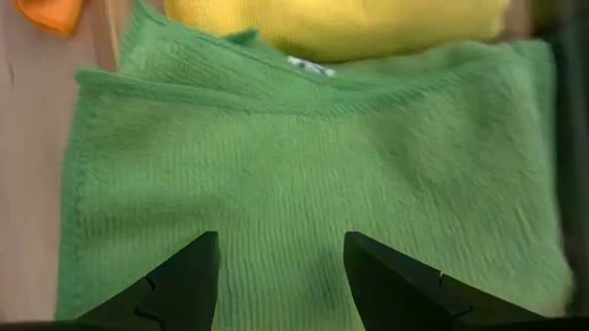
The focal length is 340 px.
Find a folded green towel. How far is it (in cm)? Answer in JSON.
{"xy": [312, 189], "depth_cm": 14.3}
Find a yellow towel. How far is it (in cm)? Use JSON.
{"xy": [344, 24], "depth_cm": 15.3}
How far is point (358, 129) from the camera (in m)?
0.151
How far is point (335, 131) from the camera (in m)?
0.151
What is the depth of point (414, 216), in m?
0.140
